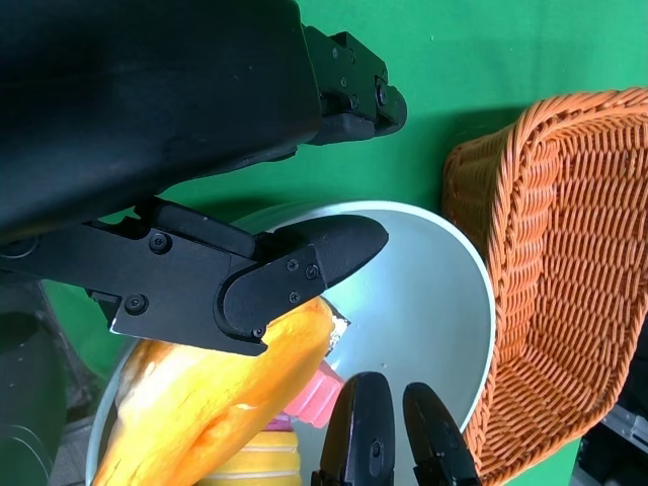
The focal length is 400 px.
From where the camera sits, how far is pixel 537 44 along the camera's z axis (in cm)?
26.6

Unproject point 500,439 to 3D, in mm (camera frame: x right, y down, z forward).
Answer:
(128, 148, 297)

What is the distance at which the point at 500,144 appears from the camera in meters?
0.191

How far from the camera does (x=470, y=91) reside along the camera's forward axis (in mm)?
252

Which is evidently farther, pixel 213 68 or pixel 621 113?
pixel 621 113

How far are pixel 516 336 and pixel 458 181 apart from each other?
0.600 ft

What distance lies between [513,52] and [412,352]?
20.8 cm

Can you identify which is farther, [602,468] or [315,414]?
[602,468]

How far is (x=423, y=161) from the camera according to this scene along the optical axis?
0.252 m

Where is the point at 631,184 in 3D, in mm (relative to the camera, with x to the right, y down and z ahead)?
(212, -42, 278)

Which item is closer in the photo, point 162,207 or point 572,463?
point 162,207

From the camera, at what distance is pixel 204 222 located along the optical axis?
4.08 inches

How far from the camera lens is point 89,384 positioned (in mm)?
201

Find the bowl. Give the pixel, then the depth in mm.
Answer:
[456, 273], 198 mm

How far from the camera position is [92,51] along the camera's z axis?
6.3 cm

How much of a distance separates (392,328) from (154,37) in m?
0.227

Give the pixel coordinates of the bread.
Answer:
[203,415]

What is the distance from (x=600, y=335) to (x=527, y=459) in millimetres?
115

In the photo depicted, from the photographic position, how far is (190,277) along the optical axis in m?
0.099
